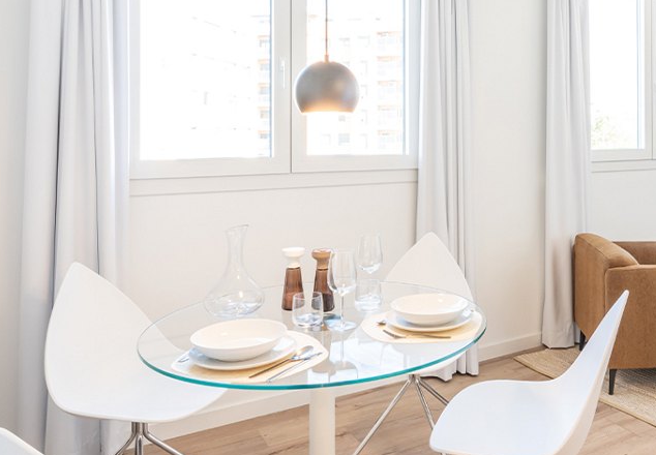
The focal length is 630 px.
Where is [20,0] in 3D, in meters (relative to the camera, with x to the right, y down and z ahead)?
(-1.22, -0.94, 2.73)

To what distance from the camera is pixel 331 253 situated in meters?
2.09

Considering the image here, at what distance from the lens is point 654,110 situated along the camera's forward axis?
4.31 metres

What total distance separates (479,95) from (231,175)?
1.56m

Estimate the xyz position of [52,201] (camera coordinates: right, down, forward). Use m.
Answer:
(-1.06, -0.13, 2.76)

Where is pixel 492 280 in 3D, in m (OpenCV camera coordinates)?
(1.03, 0.33, 3.85)

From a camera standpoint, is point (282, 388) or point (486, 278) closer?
point (282, 388)

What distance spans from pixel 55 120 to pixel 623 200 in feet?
11.7

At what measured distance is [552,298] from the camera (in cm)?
388

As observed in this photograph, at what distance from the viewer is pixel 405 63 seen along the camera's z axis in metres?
3.47

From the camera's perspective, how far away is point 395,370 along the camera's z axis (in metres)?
1.66

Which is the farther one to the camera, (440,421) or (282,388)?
(440,421)

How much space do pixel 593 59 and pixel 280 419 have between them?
3107 mm

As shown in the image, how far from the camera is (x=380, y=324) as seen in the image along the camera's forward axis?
2034 mm

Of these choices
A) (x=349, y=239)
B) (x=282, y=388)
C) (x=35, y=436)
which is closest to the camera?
(x=282, y=388)

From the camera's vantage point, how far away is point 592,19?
4101 millimetres

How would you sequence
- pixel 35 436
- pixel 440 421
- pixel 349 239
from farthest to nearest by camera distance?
pixel 349 239 > pixel 35 436 > pixel 440 421

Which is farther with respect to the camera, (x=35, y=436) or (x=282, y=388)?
(x=35, y=436)

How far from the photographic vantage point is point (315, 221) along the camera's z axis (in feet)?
11.0

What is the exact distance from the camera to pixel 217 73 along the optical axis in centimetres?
312

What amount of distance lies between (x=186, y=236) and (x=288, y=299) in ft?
3.42

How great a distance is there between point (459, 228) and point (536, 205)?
0.71 m

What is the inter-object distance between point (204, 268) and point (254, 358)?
145 cm
